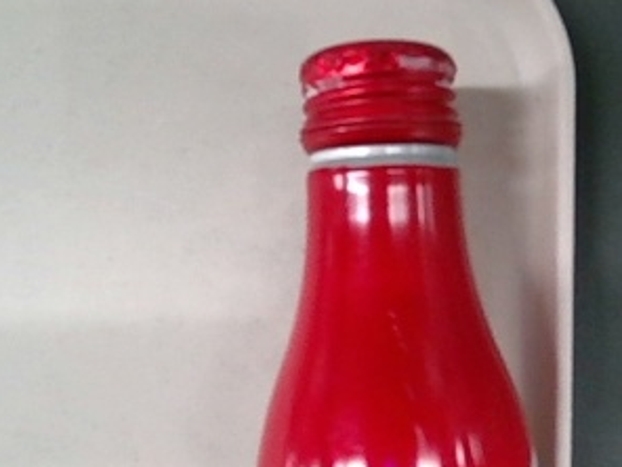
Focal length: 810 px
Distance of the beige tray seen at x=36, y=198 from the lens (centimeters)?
18.5 cm.

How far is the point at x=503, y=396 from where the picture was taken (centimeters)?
13.4 cm.

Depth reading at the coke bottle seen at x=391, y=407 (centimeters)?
12.6 cm.

